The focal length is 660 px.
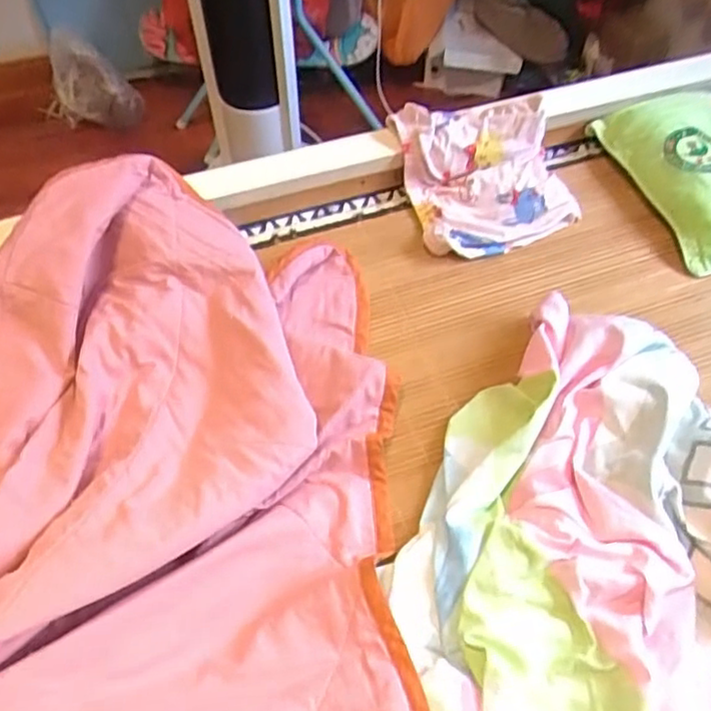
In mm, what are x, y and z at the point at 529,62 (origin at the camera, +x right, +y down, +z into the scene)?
(468, -789, 1775)

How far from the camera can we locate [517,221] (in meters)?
0.856

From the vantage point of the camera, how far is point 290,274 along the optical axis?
775 millimetres

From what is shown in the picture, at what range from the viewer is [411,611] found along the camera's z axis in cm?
58.3

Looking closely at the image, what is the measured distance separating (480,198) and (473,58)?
932mm

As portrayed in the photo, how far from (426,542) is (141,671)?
0.267 m

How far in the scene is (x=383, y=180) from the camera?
2.902ft

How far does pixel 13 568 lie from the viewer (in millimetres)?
518

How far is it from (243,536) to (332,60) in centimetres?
132.6

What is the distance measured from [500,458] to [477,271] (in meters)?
0.273

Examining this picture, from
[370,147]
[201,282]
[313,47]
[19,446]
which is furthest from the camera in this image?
[313,47]

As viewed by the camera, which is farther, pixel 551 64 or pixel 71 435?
pixel 551 64

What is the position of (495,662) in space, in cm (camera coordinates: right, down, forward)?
(11.4, 25.1, 53.9)

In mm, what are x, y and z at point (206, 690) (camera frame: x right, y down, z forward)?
(-122, 274, 539)

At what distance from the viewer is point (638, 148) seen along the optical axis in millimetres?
911

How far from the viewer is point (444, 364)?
765mm

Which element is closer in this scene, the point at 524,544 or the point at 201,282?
the point at 524,544

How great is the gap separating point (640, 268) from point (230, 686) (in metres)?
0.677

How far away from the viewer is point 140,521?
0.558m

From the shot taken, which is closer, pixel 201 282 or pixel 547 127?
pixel 201 282

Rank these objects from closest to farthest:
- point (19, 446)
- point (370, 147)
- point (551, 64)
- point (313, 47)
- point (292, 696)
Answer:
point (292, 696), point (19, 446), point (370, 147), point (313, 47), point (551, 64)

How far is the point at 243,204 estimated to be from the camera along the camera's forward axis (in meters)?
0.839

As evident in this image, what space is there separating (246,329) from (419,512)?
10.25 inches
